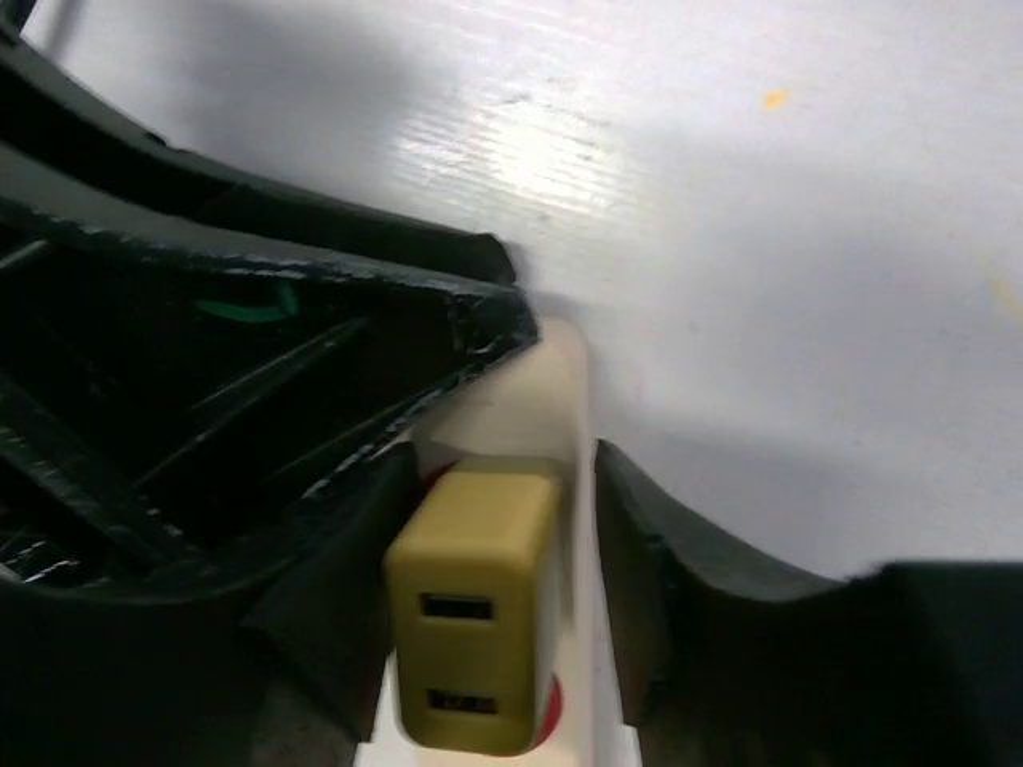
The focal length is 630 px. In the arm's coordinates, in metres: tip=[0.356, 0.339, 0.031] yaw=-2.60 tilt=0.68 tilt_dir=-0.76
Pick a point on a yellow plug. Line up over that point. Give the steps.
Yellow plug: pixel (477, 600)
Where the gripper would land: (501, 458)
Error right in the picture ~ 0.005 m (measured in the arm's xy plane; from this camera angle, the point appears left of the landing spot)
Error up in the picture ~ -0.013 m
Picture right, in the arm's axes = (cos(yaw), sin(yaw)) = (cos(-2.60), sin(-2.60)) = (-0.857, -0.516)
Picture up, in the arm's axes = (-sin(yaw), cos(yaw)) = (0.516, -0.857)
Move = error right * picture right + error up * picture up = 0.005 * (-0.857, -0.516) + (-0.013) * (0.516, -0.857) = (-0.011, 0.009) m
Target = tip + move = (0.356, 0.339) + (-0.011, 0.009) = (0.345, 0.348) m
Length of the move = sqrt((-0.011)**2 + 0.009**2) = 0.014 m
Already lined up (within 0.02 m)? 0.014 < 0.02, so yes
